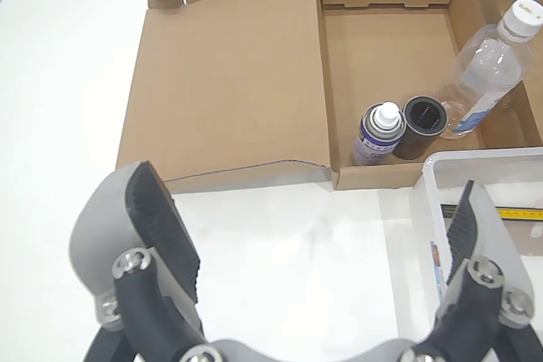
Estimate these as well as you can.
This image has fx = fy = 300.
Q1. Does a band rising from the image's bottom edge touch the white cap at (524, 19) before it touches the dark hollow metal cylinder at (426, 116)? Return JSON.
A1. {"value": "no"}

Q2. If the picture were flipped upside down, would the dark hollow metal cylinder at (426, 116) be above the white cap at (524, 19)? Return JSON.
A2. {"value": "yes"}

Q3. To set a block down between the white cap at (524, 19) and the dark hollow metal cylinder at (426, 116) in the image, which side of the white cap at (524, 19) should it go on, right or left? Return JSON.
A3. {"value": "left"}

